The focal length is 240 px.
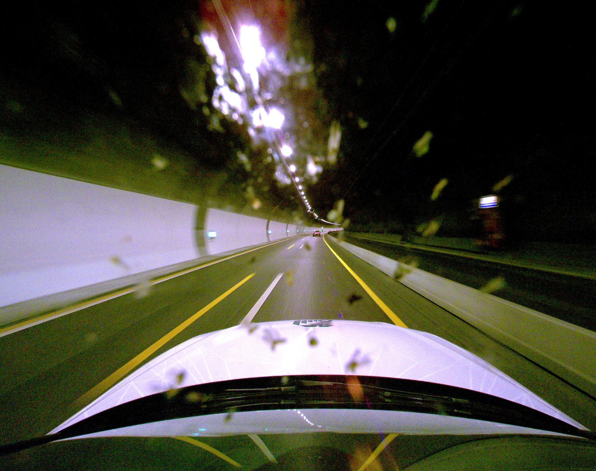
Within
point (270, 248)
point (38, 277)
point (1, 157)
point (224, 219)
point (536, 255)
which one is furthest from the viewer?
point (270, 248)

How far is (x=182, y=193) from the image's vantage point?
479 inches

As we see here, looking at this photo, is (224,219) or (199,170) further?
(224,219)

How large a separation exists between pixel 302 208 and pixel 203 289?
51.2 meters

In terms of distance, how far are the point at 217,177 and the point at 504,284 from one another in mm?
13917

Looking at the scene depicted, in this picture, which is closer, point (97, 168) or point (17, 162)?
point (17, 162)

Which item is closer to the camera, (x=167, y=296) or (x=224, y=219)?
(x=167, y=296)

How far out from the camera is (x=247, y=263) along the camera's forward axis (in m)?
11.4

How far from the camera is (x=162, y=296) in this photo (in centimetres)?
590

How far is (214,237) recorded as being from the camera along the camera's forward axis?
664 inches

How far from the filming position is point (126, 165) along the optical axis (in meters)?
8.35

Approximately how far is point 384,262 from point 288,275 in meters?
3.35

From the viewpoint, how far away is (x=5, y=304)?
17.9ft

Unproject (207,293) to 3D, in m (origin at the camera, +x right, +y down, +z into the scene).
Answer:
(-2.24, 1.40, 6.12)

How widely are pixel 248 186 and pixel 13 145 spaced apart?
14.5m

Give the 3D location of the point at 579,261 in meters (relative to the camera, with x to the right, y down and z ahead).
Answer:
(10.27, 0.94, 8.32)

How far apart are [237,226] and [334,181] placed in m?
16.4

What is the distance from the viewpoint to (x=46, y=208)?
6.46 metres

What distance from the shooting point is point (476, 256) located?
12.1 metres

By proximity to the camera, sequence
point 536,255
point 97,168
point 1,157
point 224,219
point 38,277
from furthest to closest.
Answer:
point 224,219
point 536,255
point 97,168
point 38,277
point 1,157

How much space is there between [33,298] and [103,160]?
400 centimetres

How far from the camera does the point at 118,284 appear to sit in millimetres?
7231

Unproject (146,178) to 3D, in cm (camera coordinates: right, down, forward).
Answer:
(-579, -215, 949)
